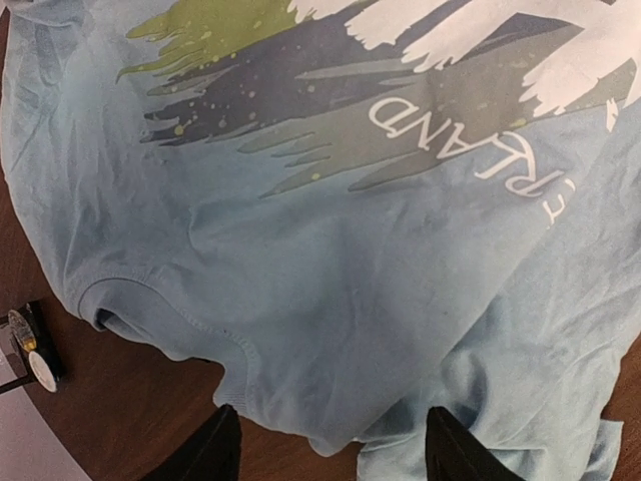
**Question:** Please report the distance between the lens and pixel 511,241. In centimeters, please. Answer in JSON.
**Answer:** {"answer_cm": 10}

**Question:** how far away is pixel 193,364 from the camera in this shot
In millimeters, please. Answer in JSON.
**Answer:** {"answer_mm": 171}

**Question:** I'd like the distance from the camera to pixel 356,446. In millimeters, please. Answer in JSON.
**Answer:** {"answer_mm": 155}

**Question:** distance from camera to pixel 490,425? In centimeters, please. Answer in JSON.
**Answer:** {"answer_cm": 11}

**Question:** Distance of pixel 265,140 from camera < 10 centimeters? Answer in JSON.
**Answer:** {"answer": false}

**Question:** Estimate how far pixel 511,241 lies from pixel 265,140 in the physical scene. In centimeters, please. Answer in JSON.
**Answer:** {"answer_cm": 10}

